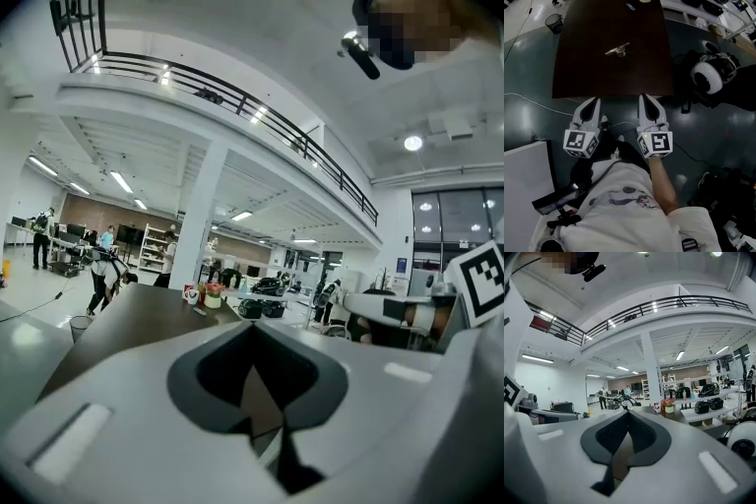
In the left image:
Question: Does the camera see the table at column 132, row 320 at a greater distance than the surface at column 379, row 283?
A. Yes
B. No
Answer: B

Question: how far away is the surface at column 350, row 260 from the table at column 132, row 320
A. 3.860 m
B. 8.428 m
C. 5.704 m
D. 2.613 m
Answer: C

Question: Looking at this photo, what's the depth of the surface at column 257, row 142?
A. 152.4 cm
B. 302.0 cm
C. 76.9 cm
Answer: A

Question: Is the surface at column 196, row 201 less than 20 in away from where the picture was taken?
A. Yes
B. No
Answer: B

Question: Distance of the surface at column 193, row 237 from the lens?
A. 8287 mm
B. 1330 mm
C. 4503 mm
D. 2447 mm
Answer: B

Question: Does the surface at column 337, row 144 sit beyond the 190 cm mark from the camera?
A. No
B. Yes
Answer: B

